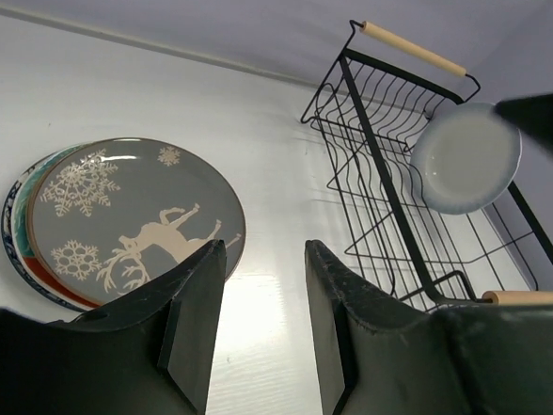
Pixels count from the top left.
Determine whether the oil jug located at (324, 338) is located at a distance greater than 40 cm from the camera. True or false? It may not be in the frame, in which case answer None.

None

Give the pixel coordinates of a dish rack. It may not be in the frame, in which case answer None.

(412, 48)

